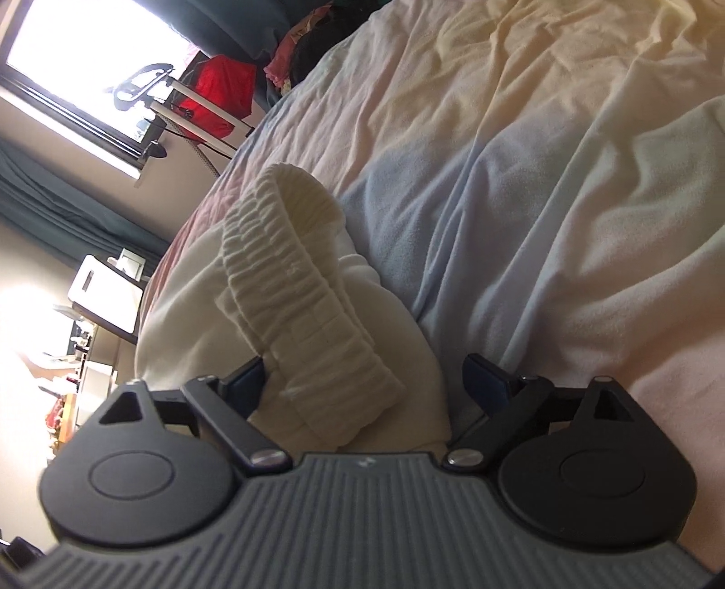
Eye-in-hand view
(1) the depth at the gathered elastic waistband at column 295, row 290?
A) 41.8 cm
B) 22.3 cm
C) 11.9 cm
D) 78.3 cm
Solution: C
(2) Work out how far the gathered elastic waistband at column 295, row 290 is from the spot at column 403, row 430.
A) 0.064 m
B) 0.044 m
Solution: A
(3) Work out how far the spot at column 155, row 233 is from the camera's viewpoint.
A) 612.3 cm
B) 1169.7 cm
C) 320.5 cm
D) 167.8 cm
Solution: D
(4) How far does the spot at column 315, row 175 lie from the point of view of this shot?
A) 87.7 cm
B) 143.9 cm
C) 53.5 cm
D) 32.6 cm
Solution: D
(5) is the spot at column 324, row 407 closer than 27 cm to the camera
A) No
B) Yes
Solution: B
